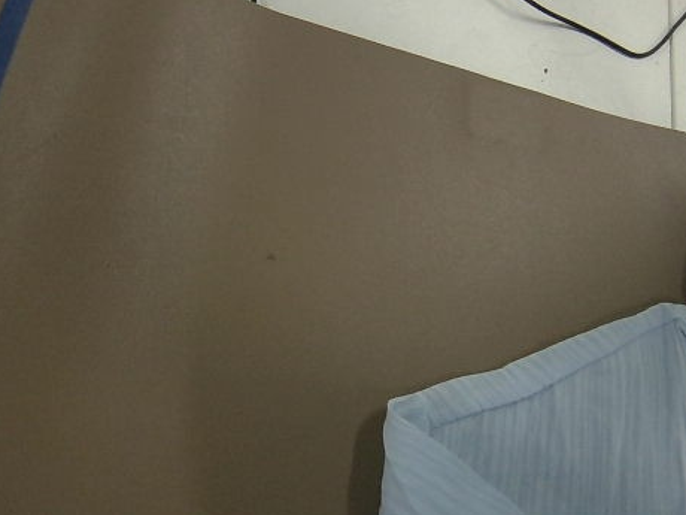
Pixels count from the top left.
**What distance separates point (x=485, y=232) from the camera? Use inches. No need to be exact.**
around 12 inches

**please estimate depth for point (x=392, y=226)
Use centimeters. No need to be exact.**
around 30 centimeters

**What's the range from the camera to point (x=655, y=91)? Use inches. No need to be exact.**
around 20 inches

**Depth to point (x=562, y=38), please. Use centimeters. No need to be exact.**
around 50 centimeters

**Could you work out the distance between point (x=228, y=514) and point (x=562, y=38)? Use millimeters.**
around 411 millimeters

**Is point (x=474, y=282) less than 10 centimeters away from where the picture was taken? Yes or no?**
no

